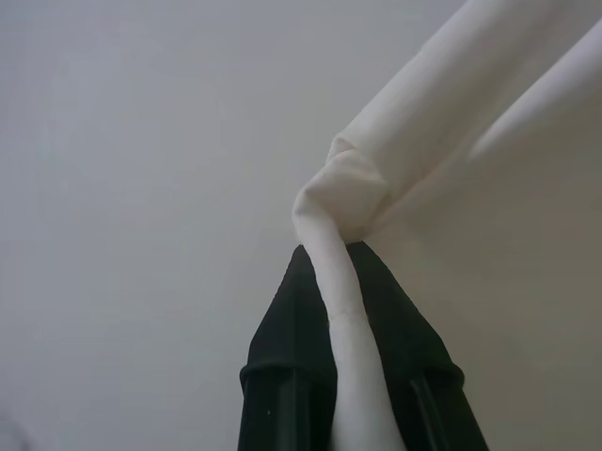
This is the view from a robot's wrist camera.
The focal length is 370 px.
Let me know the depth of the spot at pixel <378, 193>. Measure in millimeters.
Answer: 82 mm
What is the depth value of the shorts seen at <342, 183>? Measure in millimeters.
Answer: 78 mm
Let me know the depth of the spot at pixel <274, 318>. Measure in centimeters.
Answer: 6.3 cm
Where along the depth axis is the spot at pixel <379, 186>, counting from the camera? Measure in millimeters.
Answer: 81 mm
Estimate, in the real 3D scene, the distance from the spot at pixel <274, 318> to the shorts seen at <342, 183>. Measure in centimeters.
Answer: 3.1 cm
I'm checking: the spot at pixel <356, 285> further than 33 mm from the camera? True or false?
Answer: True
